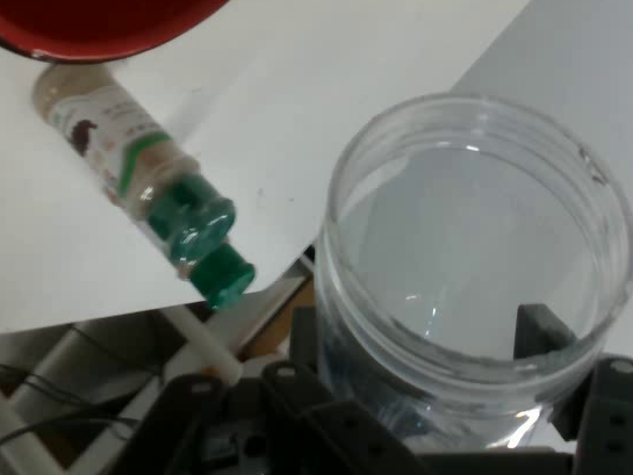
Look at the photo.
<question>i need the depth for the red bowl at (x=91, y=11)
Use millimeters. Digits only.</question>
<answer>239</answer>
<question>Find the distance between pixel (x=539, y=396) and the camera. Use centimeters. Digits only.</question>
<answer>14.5</answer>
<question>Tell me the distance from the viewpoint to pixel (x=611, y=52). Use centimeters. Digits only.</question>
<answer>103.2</answer>
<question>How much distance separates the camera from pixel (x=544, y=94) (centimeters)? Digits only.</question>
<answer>107.2</answer>
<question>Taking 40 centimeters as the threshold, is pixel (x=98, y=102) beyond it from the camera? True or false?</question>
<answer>false</answer>
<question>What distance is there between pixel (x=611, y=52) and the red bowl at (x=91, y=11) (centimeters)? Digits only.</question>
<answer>95.7</answer>
